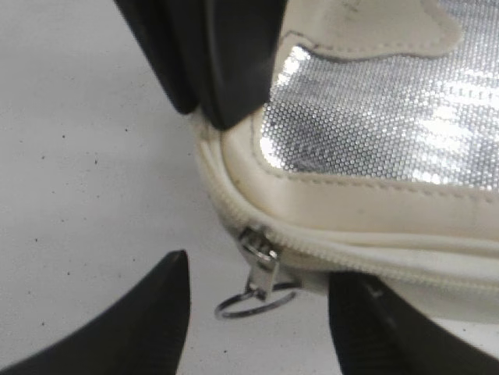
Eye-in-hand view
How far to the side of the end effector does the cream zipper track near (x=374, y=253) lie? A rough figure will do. right: 3 centimeters
